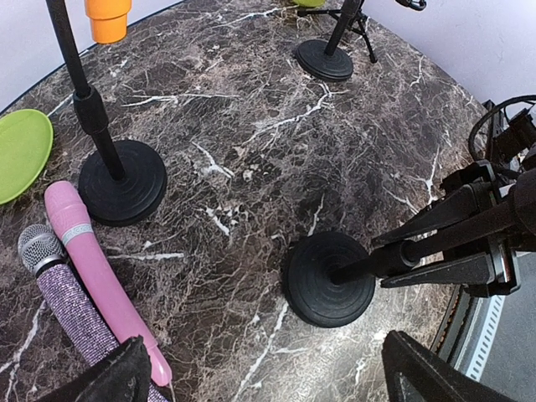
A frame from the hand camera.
To slide the purple glitter microphone at 42,253 away from the centre of the photo, which side of it should you push on, right or left?
Answer: right
To keep clear of the purple glitter microphone at 42,253, which way should the gripper head, right or left, from the camera's view?
Answer: right
